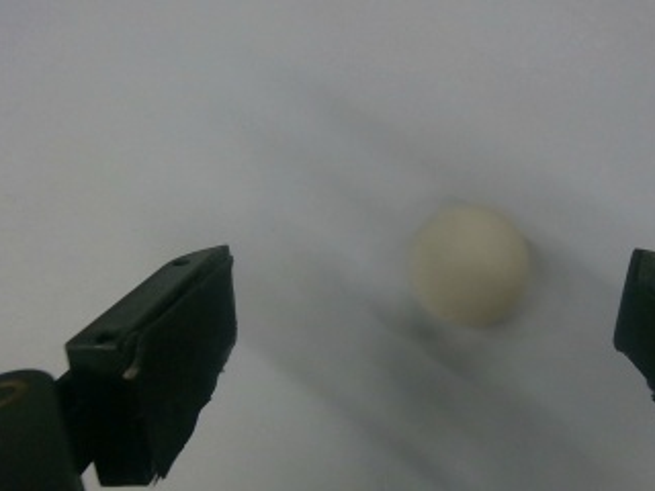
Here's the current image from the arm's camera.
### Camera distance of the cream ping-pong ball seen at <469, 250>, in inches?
around 6.7 in

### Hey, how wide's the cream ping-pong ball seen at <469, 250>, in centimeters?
around 4.4 cm

